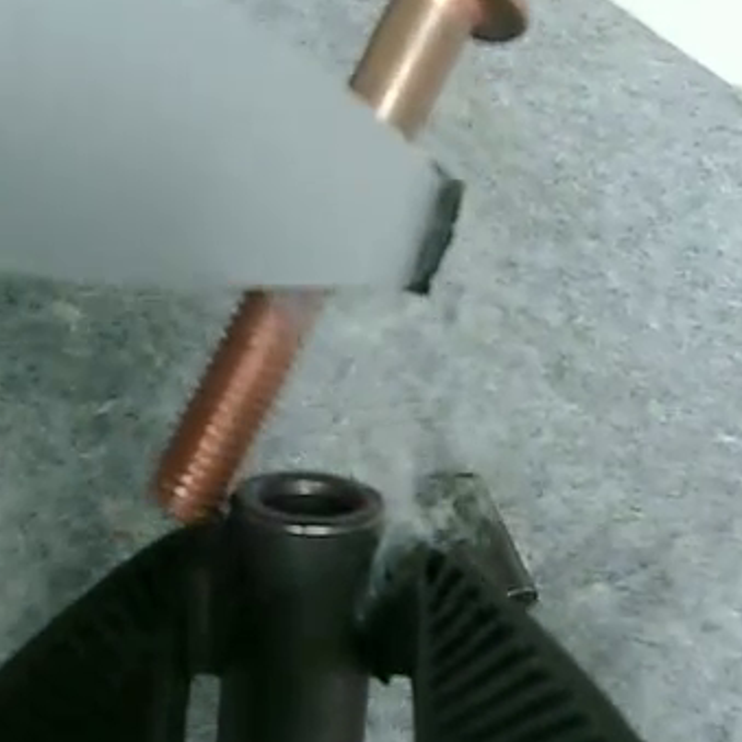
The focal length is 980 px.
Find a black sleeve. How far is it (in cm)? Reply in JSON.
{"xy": [296, 633], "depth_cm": 11.2}
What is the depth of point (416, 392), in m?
0.282
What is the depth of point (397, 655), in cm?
11.3
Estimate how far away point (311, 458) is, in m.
0.256
